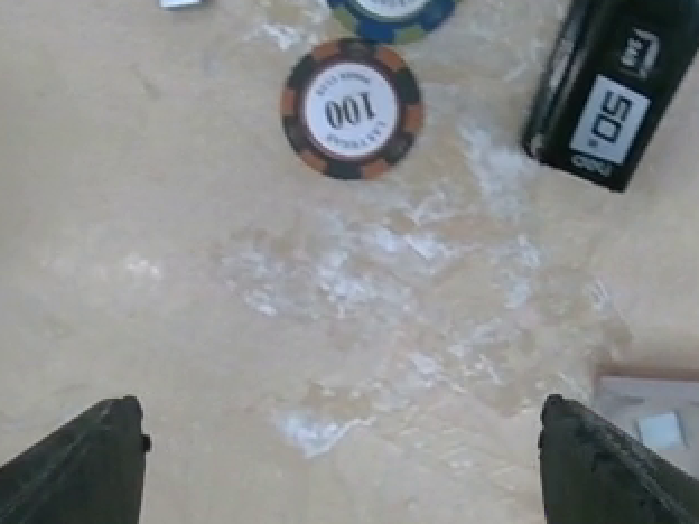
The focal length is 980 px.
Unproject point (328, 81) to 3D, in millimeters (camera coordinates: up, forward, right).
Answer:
(50, 276, -6)

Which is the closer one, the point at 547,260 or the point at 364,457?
the point at 547,260

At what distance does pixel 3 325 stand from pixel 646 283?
0.199 metres

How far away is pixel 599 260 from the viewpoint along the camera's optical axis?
28.2cm

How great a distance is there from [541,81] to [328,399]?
114mm

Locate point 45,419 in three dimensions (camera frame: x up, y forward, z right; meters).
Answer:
(-0.052, 0.316, -0.100)

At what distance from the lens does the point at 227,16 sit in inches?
10.97

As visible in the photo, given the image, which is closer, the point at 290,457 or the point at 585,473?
the point at 585,473

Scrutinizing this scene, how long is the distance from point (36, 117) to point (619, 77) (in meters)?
0.169

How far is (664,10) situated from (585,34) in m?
0.022

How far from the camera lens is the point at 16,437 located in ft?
1.047

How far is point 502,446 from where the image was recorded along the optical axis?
0.981 feet

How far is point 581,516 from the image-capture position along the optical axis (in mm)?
125

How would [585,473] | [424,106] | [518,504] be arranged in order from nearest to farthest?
[585,473], [424,106], [518,504]

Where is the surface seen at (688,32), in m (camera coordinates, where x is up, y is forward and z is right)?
(0.052, 0.222, 0.077)

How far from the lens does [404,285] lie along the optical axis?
11.45 inches

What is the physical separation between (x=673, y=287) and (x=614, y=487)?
18.4 centimetres

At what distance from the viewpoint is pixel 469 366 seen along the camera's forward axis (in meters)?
0.294

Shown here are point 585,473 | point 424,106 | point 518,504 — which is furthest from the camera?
point 518,504

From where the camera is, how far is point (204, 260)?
0.973ft

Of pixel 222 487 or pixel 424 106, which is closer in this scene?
pixel 424 106

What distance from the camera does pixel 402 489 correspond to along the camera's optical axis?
307mm

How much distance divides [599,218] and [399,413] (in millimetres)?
84
